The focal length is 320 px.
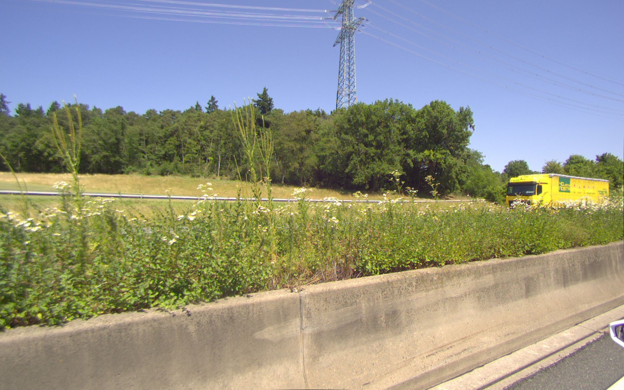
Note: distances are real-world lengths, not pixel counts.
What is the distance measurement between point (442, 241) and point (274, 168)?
7738cm

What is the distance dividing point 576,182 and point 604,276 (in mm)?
34036

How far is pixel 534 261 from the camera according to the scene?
3.93 meters

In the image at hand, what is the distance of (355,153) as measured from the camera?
5814cm

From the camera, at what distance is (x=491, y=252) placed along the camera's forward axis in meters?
3.78

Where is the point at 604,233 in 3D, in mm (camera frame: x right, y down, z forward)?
(4986, 602, 5503)

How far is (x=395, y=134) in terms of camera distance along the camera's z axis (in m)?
59.5

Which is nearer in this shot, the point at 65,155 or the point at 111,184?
the point at 65,155

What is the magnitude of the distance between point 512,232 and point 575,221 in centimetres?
224

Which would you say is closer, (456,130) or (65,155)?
(65,155)

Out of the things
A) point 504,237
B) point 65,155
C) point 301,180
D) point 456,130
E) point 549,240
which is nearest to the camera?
point 65,155

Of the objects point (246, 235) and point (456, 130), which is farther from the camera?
point (456, 130)

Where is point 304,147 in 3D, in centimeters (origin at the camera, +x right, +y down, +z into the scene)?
(-227, -1066, 7104)

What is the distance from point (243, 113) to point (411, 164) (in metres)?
68.7

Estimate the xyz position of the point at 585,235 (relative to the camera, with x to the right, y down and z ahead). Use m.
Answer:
(4.33, 0.59, 5.12)

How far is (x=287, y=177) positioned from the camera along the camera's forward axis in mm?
75928

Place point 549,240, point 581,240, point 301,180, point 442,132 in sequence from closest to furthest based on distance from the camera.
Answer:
1. point 549,240
2. point 581,240
3. point 442,132
4. point 301,180

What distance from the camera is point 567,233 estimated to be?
4653 millimetres

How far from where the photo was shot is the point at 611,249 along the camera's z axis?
17.5ft

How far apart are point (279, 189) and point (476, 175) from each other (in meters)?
40.6

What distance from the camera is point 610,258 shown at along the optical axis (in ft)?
17.5

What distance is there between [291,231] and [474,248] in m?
2.11

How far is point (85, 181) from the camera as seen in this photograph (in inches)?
2849
